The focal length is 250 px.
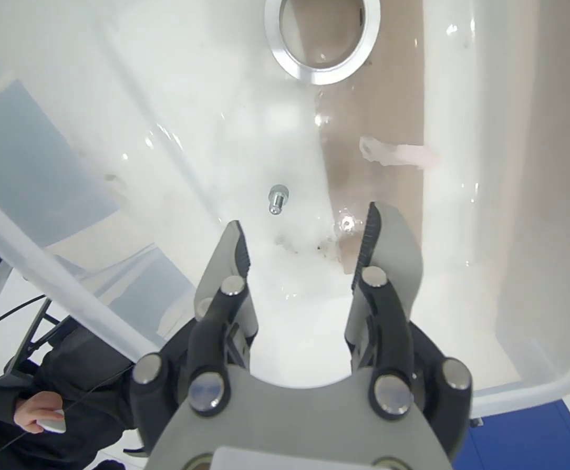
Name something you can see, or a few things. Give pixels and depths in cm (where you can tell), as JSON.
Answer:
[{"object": "small bolt", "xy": [278, 198], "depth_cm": 16.1}, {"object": "metal ring", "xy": [272, 18]}, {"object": "clear plastic bin", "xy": [504, 166]}]

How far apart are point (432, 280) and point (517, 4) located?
191 mm

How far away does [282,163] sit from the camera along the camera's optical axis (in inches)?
6.12

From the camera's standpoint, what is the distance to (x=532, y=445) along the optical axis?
59.2cm

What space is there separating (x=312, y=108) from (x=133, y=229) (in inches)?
6.01

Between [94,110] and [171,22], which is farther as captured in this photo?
[94,110]

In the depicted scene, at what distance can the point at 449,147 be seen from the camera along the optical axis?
14.6cm

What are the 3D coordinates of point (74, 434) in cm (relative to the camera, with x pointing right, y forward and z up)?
(-60.4, 70.7, -57.5)

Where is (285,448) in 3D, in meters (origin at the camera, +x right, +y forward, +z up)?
(0.000, 0.053, -0.044)

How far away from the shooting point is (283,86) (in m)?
0.129

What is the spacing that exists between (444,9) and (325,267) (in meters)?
0.174

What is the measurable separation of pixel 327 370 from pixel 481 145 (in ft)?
0.949

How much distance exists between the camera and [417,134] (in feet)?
0.466

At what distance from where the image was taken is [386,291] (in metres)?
0.082

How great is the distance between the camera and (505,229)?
17.9 centimetres

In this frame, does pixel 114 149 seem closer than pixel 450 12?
No

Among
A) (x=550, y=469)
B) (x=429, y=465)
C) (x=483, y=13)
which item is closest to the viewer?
(x=429, y=465)

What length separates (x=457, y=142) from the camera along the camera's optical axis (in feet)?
0.470
